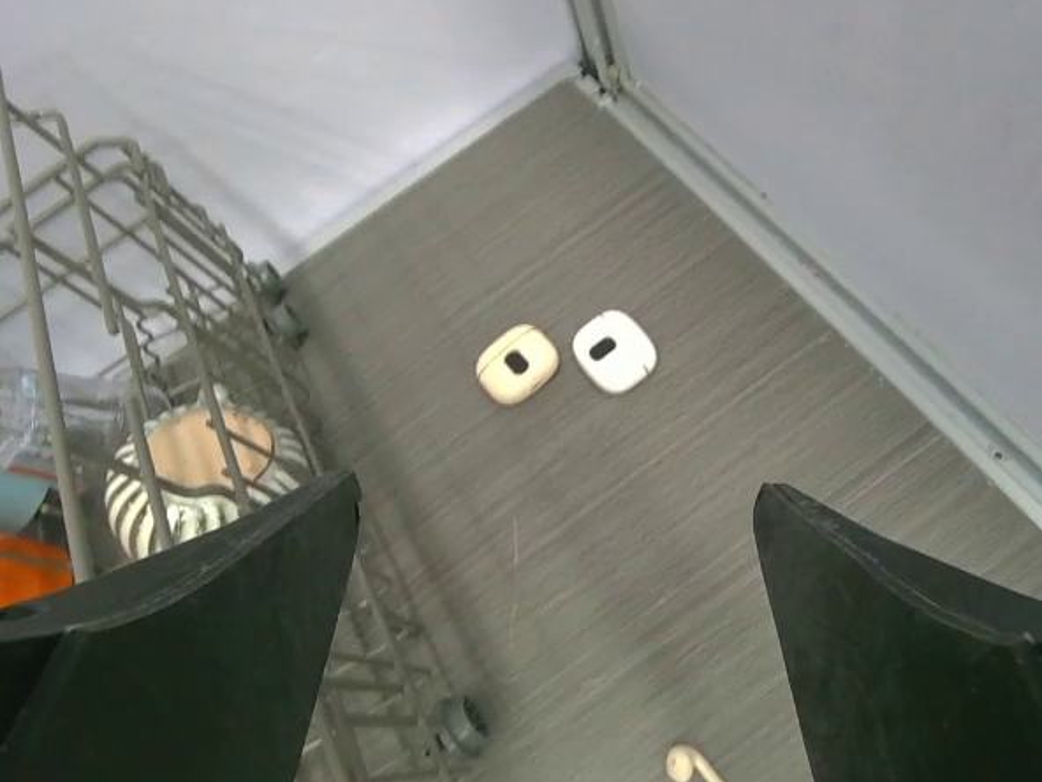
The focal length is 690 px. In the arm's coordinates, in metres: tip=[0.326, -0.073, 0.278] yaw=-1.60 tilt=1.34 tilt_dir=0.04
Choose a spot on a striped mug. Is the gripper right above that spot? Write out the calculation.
Striped mug: pixel (185, 471)
Where the gripper would land: (700, 654)
Offset right in the picture ≈ -0.228 m
Offset up in the picture ≈ 0.074 m
Picture right, in the arm's axes = (cos(yaw), sin(yaw)) = (cos(-1.60), sin(-1.60)) = (-0.029, -1.000)
Picture up, in the arm's axes = (-sin(yaw), cos(yaw)) = (1.000, -0.029)
Move = offset right * picture right + offset up * picture up = -0.228 * (-0.029, -1.000) + 0.074 * (1.000, -0.029) = (0.081, 0.226) m
New position = tip + move = (0.326, -0.073) + (0.081, 0.226) = (0.407, 0.153) m
Distance to move = sqrt(0.081^2 + 0.226^2) = 0.240 m
Lined up (within 0.02 m)? 0.240 >= 0.02, so no
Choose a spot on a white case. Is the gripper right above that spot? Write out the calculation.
White case: pixel (615, 351)
Where the gripper would land: (700, 654)
Offset right in the picture ≈ -0.036 m
Offset up in the picture ≈ 0.179 m
Picture right, in the arm's axes = (cos(yaw), sin(yaw)) = (cos(-1.60), sin(-1.60)) = (-0.029, -1.000)
Picture up, in the arm's axes = (-sin(yaw), cos(yaw)) = (1.000, -0.029)
Move = offset right * picture right + offset up * picture up = -0.036 * (-0.029, -1.000) + 0.179 * (1.000, -0.029) = (0.180, 0.031) m
New position = tip + move = (0.326, -0.073) + (0.180, 0.031) = (0.506, -0.042) m
Distance to move = sqrt(0.180^2 + 0.031^2) = 0.183 m
Lined up (within 0.02 m)? 0.183 >= 0.02, so no
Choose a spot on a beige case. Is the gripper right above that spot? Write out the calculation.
Beige case: pixel (518, 363)
Where the gripper would land: (700, 654)
Offset right in the picture ≈ -0.100 m
Offset up in the picture ≈ 0.179 m
Picture right, in the arm's axes = (cos(yaw), sin(yaw)) = (cos(-1.60), sin(-1.60)) = (-0.029, -1.000)
Picture up, in the arm's axes = (-sin(yaw), cos(yaw)) = (1.000, -0.029)
Move = offset right * picture right + offset up * picture up = -0.100 * (-0.029, -1.000) + 0.179 * (1.000, -0.029) = (0.182, 0.095) m
New position = tip + move = (0.326, -0.073) + (0.182, 0.095) = (0.508, 0.022) m
Distance to move = sqrt(0.182^2 + 0.095^2) = 0.205 m
Lined up (within 0.02 m)? 0.205 >= 0.02, so no
